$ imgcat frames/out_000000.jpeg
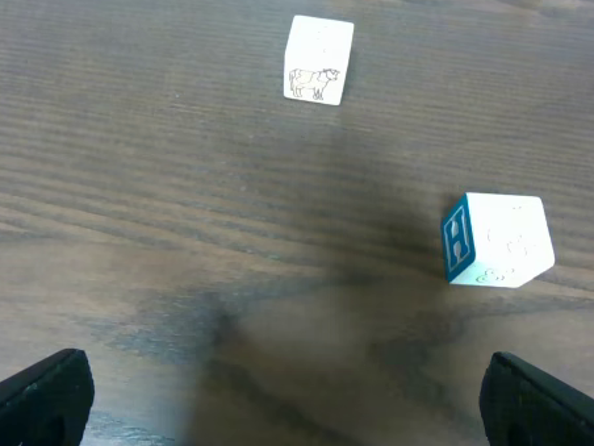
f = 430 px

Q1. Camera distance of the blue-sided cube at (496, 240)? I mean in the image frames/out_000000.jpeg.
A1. Looks like 16.6 cm.

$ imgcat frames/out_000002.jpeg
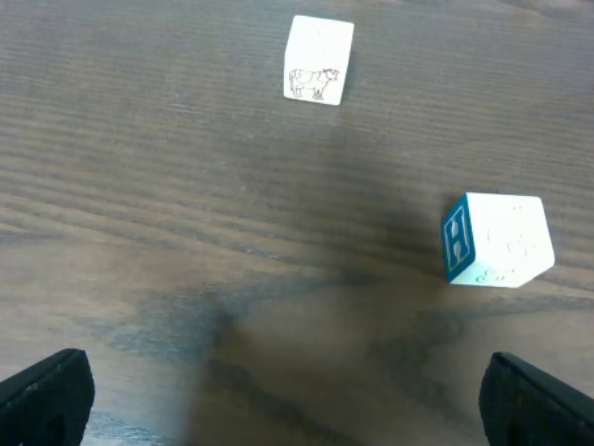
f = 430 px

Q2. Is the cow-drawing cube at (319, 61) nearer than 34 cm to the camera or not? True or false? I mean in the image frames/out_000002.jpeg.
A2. true

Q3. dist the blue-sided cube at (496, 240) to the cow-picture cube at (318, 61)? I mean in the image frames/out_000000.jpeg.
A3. Estimated: 11.3 cm.

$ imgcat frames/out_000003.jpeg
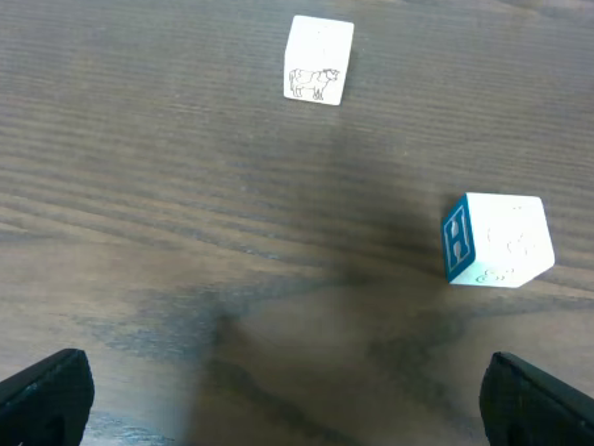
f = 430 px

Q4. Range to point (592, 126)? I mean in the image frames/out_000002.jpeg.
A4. 22.9 cm or so.

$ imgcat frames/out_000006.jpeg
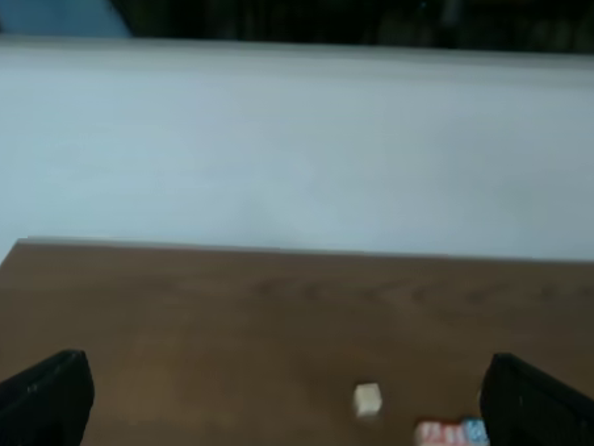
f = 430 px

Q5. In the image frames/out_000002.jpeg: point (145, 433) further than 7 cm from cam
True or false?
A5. true

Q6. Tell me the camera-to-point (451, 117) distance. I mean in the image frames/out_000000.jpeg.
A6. It's 23.0 cm away.

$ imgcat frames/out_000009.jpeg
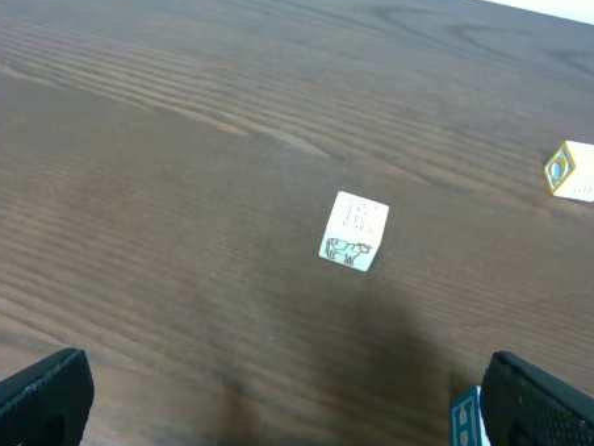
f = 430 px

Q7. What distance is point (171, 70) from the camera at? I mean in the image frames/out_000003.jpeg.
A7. The depth is 23.2 cm.

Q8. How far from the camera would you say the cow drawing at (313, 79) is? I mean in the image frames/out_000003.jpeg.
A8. 20.9 cm, roughly.

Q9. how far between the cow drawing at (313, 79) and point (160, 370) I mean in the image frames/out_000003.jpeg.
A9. 14.8 cm

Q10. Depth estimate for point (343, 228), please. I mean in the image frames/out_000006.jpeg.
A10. Roughly 86.2 cm.

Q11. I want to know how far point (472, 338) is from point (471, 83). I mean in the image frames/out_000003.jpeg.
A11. About 14.1 cm.

